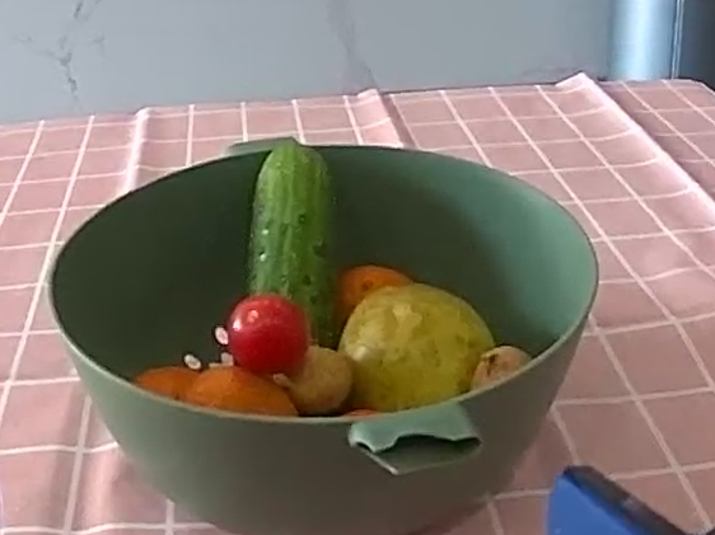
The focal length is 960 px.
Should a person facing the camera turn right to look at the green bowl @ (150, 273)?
yes
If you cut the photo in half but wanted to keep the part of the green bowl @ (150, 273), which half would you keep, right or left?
left
